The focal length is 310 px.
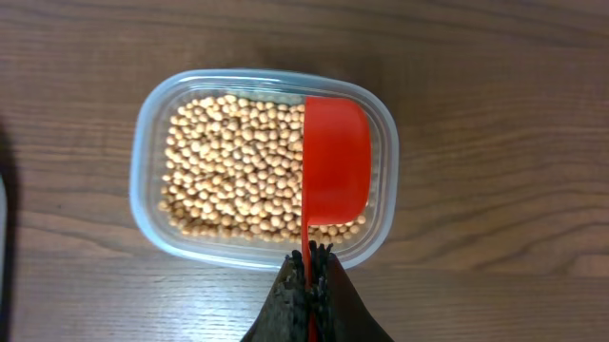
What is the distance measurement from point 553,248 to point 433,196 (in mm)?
111

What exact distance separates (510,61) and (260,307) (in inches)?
11.74

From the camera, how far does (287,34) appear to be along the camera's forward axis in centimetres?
26.1

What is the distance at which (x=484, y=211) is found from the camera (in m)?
0.26

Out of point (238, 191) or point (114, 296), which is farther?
point (114, 296)

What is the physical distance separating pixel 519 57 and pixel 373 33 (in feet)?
0.42

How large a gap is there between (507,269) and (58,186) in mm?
384

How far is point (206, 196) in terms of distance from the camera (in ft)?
0.66

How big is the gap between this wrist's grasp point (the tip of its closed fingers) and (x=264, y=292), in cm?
17.8

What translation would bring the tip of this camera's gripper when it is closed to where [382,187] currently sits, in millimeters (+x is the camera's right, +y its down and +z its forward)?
(51, -23, 100)

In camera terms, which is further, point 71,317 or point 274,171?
point 71,317

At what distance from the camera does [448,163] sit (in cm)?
26.0

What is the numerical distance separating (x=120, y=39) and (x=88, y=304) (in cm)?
22.5

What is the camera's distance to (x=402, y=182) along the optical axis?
25.9 cm

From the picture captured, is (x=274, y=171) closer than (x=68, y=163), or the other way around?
(x=274, y=171)

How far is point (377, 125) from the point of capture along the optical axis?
19.5 cm

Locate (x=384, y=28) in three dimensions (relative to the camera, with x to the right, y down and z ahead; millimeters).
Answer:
(71, -120, 262)

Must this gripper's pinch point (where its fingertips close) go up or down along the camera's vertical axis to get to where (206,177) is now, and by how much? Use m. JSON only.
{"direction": "up", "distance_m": 0.030}

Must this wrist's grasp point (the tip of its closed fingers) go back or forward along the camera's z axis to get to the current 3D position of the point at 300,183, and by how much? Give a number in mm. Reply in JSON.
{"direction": "forward", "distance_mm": 112}

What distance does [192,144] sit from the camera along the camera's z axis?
0.663ft

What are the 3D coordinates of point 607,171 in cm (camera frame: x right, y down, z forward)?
(26.0, 0.2, 26.1)

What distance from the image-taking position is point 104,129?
258 millimetres

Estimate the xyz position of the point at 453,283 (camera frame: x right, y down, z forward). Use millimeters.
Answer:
(127, 96, 257)

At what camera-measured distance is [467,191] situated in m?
0.26

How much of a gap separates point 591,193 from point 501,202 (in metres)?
0.08
